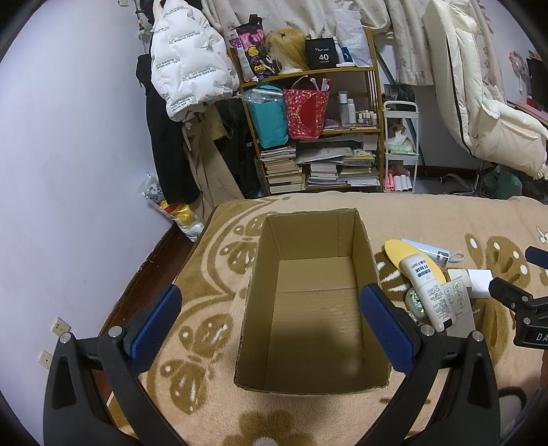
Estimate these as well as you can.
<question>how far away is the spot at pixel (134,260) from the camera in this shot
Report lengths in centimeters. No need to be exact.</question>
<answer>99cm</answer>
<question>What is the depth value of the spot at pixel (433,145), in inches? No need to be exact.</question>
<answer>41in</answer>
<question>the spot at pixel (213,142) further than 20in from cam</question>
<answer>Yes</answer>
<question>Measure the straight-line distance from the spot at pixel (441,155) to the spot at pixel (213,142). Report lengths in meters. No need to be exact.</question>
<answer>1.51m</answer>
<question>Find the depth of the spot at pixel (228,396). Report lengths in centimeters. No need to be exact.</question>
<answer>22cm</answer>
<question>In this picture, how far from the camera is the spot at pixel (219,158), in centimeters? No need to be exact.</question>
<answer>105cm</answer>
